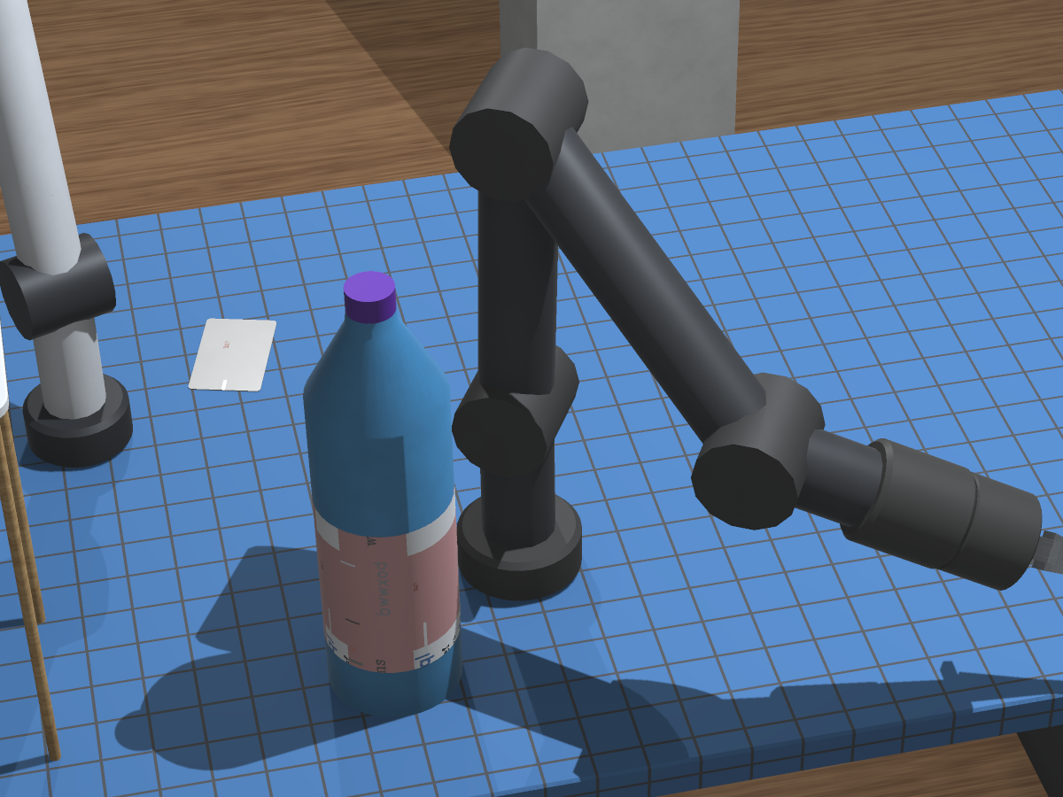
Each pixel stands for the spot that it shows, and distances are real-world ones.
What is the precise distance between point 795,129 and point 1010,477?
463mm

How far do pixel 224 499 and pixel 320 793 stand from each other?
291 millimetres

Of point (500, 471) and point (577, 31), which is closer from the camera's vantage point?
point (500, 471)

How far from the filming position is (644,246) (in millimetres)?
1567

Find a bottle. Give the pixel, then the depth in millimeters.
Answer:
(384, 509), 1590 millimeters

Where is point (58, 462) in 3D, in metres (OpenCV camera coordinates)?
(-0.337, 0.046, 1.892)

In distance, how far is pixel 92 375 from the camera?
187.2cm

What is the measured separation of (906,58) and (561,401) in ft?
6.814

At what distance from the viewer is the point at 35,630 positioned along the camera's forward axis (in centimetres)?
160.7

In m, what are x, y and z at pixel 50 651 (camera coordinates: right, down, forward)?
(-0.318, 0.167, 1.753)

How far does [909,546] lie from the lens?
1.587 metres

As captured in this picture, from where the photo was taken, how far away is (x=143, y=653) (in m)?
1.750

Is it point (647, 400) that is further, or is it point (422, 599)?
point (647, 400)

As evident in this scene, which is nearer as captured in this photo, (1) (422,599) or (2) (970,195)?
(1) (422,599)

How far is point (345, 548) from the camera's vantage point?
5.305 ft

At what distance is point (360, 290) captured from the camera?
60.48 inches

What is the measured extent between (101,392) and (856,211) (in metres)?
0.632

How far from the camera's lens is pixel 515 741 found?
1.683 meters
